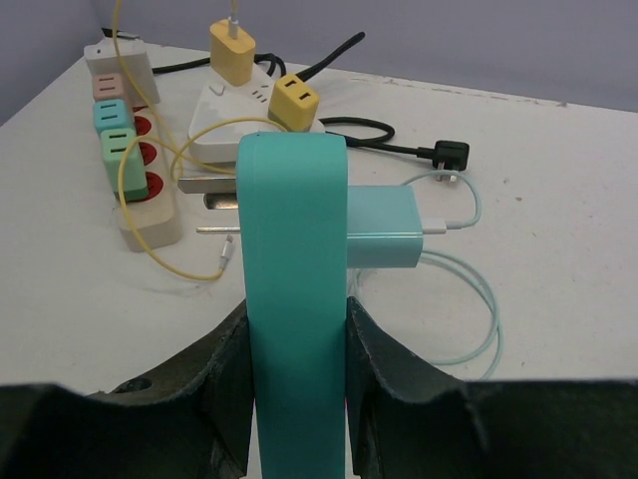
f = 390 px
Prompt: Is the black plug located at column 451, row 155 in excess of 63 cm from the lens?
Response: Nope.

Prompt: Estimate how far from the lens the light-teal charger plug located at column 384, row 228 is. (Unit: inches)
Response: 7.1 in.

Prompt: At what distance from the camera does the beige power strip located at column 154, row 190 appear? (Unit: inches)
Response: 13.1 in.

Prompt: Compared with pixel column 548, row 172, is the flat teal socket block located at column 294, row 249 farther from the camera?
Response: Nope.

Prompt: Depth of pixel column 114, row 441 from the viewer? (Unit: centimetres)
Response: 4.5 cm.

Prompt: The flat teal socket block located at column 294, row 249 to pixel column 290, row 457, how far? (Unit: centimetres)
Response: 7.5 cm.

